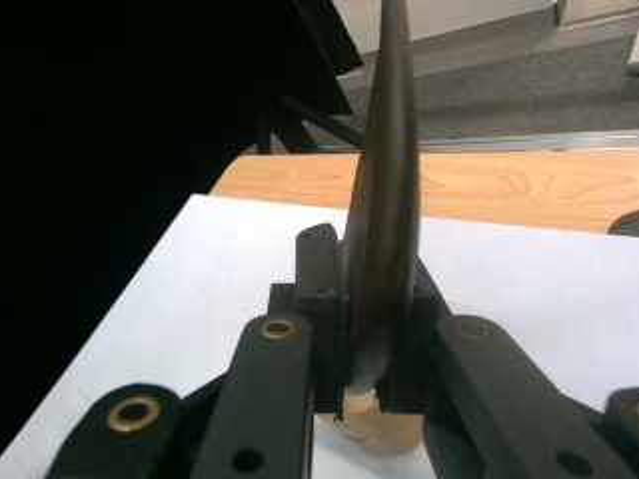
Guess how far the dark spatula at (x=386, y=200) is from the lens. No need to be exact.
7 centimetres
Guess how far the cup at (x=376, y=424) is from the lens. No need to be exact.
25 centimetres
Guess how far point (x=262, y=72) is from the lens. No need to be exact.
143 centimetres
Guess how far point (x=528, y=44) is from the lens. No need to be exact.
146 centimetres
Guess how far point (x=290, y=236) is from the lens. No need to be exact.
48 centimetres
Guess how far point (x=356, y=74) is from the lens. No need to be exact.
194 centimetres
